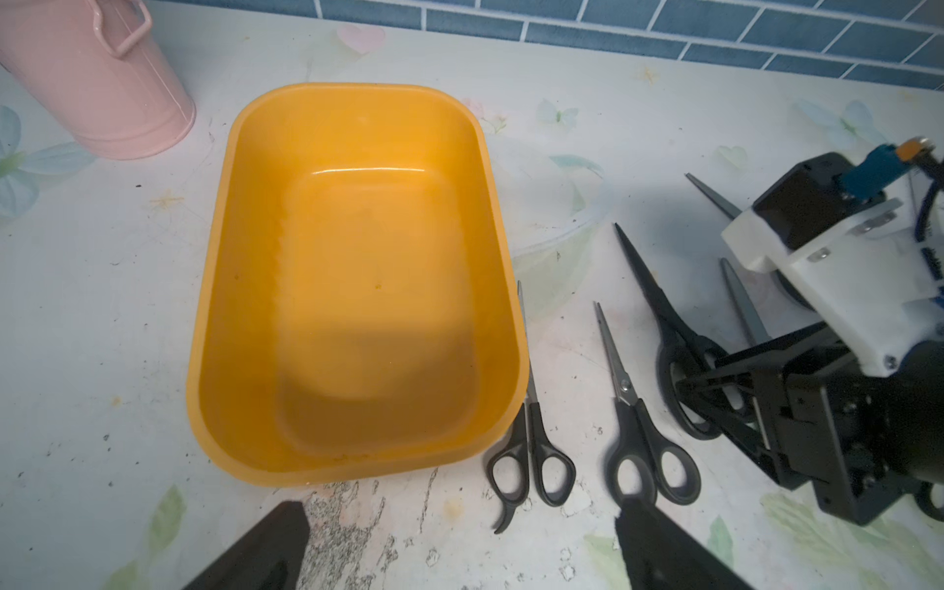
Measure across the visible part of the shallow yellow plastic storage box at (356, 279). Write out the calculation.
Actual span ≈ 16.2 cm
Endpoints: (199, 295), (511, 264)
Span in the image = √((511 - 199)² + (295 - 264)²) = 314 px
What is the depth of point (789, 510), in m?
0.23
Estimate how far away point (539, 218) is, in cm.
29.1
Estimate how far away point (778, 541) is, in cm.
21.7
